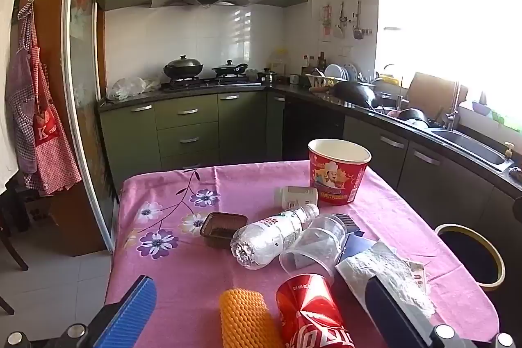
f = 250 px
Comparing how far the pink tablecloth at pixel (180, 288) and the crushed red cola can are from the camera, the farther is the pink tablecloth.
Measured from the camera, the sink is 88.3 centimetres away.
Width-wise, the red paper bucket comes in at 11.3 centimetres.
